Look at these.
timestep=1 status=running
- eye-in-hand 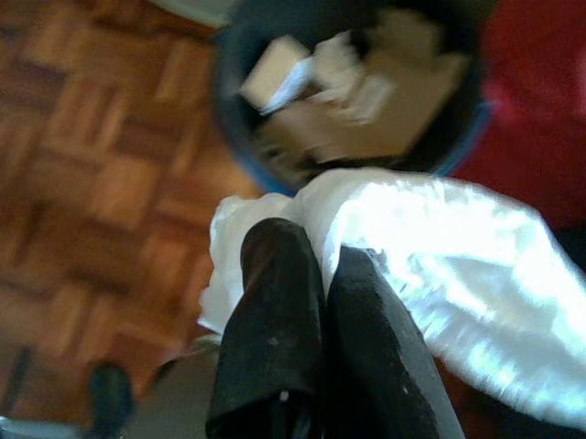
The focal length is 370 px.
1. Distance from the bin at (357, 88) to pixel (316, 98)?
65 millimetres
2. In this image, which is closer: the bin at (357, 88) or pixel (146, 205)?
the bin at (357, 88)
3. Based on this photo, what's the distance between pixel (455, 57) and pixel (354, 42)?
165 millimetres
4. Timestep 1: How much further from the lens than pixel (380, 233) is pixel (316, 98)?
448 millimetres
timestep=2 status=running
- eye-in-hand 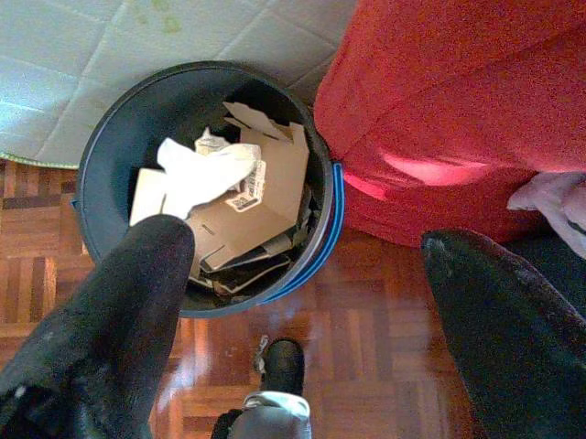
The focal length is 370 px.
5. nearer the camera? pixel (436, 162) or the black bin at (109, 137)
pixel (436, 162)
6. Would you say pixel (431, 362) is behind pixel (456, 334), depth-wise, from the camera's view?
yes
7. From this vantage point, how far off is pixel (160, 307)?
74 millimetres
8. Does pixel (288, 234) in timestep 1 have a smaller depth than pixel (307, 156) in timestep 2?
yes
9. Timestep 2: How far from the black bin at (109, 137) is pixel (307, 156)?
246 millimetres
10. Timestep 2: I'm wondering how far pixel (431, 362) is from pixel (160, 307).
650 millimetres
